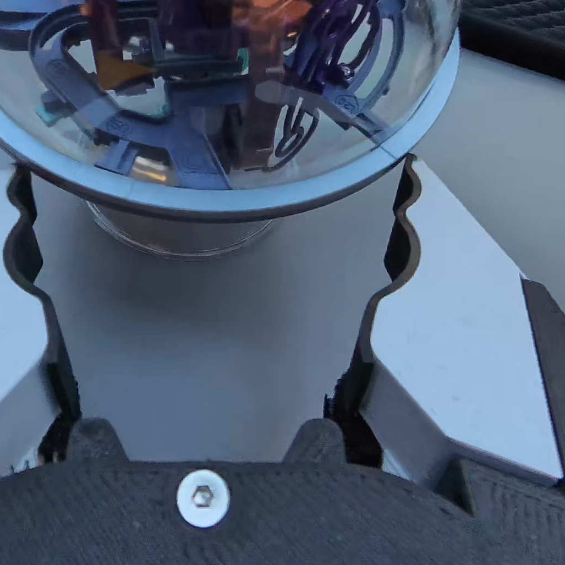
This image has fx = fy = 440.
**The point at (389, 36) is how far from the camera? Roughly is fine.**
10 cm

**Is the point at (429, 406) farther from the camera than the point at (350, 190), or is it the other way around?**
the point at (350, 190)

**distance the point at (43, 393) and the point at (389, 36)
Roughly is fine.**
10 cm

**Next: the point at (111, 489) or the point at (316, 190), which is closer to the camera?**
the point at (111, 489)

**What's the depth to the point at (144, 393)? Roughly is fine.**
17 cm

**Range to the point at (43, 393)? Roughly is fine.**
7 cm

